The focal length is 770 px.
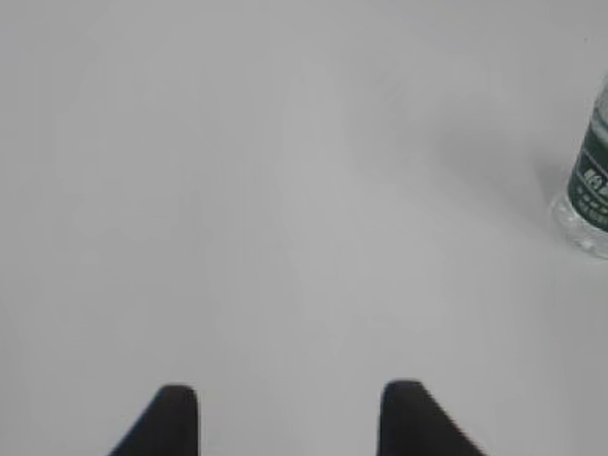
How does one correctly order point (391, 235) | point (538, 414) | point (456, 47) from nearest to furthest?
point (538, 414) < point (391, 235) < point (456, 47)

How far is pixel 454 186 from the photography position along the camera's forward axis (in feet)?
1.609

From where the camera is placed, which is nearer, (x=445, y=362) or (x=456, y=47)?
(x=445, y=362)

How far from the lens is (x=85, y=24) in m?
0.622

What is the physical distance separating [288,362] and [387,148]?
175mm

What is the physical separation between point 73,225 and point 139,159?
67 millimetres

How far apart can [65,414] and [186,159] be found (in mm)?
192

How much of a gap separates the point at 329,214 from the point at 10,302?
0.639 feet

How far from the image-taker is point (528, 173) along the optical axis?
49.6 centimetres

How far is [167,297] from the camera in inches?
17.24

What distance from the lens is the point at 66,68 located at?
1.920 feet

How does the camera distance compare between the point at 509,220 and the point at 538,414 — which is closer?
the point at 538,414

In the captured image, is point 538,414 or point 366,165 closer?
point 538,414

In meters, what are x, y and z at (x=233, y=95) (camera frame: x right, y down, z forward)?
(-0.051, -0.096, 0.557)

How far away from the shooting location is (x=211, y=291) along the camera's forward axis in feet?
1.443

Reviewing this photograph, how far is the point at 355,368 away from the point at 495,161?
0.181 metres

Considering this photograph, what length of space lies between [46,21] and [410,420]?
1.982ft

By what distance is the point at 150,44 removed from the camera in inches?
23.67

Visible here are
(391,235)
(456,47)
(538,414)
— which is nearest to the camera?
(538,414)

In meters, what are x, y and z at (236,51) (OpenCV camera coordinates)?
(-0.052, -0.137, 0.593)

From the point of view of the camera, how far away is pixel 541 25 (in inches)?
23.57

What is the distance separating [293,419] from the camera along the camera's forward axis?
38.6 cm

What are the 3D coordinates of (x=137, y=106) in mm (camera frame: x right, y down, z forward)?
(-120, -88, 553)
